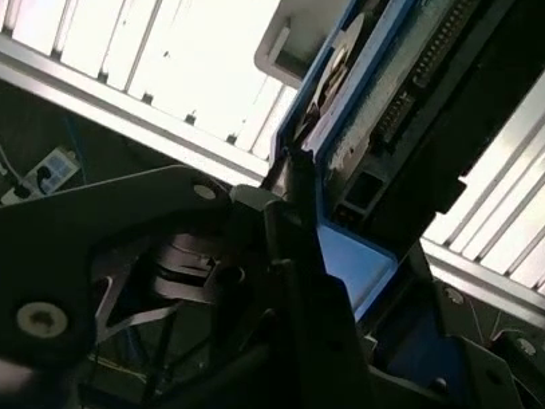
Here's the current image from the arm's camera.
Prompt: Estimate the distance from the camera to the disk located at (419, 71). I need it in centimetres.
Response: 11.0 cm

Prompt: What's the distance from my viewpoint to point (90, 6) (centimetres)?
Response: 44.1 cm

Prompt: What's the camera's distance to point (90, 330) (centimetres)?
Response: 6.9 cm

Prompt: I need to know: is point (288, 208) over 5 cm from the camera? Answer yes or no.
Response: yes

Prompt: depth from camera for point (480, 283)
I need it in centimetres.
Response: 54.7 cm

